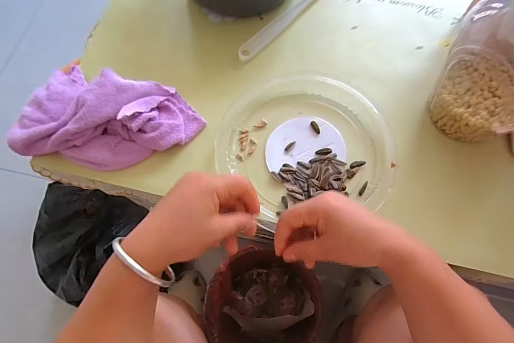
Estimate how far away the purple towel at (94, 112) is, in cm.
38.2
